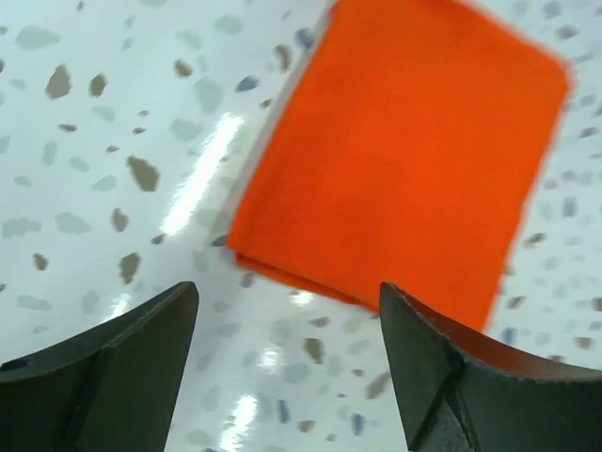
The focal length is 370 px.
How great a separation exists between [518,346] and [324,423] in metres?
0.182

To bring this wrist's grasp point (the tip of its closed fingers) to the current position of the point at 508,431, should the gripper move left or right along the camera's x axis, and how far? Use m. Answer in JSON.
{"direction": "right", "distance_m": 0.041}

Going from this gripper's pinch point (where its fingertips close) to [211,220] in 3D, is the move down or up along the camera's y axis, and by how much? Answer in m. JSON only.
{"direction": "up", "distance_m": 0.030}

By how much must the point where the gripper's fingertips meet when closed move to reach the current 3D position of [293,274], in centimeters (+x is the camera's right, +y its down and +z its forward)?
(-0.1, 0.7, 10.5)

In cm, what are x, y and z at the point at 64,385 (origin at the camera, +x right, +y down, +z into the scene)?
(-4.4, 2.8, 6.6)

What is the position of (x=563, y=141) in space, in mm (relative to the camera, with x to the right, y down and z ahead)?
(240, -81, 338)

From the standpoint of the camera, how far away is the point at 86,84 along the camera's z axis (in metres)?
0.220

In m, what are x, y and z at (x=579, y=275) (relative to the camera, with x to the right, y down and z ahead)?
(0.253, 0.043, 0.336)

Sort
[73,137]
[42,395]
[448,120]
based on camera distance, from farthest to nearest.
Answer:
[448,120] → [73,137] → [42,395]

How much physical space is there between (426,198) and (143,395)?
22.9cm

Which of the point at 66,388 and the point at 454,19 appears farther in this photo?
the point at 454,19

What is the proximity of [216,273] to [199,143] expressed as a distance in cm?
8.6

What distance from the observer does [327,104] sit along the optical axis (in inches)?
10.03

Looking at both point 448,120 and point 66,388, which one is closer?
point 66,388

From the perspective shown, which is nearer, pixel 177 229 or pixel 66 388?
pixel 66 388

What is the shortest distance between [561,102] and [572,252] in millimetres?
136

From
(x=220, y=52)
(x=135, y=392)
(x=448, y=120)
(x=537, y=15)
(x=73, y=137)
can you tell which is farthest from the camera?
(x=537, y=15)

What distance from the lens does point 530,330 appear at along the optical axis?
31.6 centimetres

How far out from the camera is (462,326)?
0.098 metres

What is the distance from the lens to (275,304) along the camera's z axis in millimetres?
250

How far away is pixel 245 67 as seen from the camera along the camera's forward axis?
9.85 inches

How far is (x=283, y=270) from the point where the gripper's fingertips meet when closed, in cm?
10.3

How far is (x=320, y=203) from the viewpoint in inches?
9.72

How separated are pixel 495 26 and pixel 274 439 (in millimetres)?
350

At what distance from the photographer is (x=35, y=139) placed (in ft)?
0.693

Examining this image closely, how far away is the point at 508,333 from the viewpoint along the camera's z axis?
0.309 metres

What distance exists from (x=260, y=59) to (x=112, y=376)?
0.751 feet
